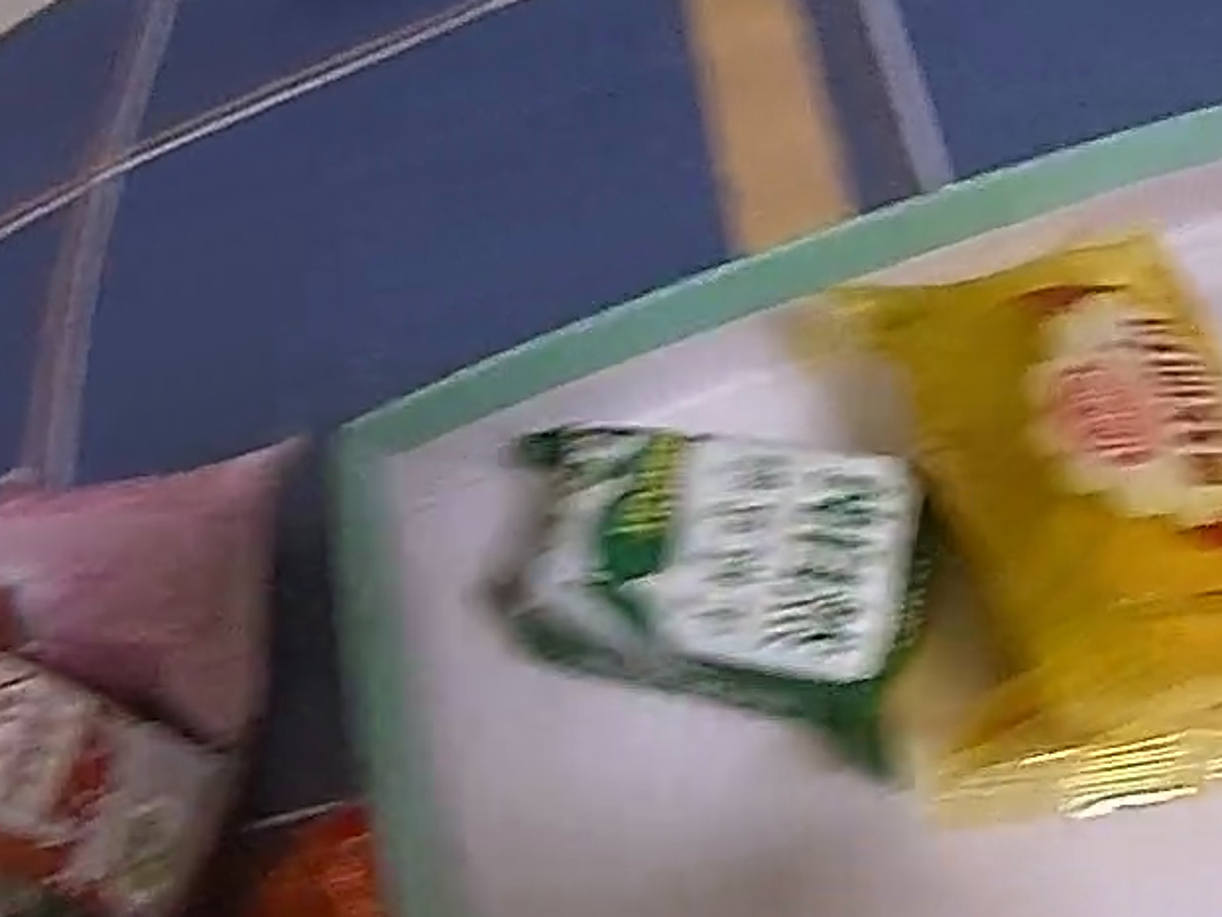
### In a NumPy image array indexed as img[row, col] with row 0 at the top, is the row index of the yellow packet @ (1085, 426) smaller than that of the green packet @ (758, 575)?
Yes.

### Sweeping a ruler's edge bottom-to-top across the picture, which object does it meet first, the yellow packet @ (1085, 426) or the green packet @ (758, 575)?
The green packet.

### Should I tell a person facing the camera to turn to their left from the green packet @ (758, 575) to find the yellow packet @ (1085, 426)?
Yes.

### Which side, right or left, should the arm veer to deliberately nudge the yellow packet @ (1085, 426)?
Right.

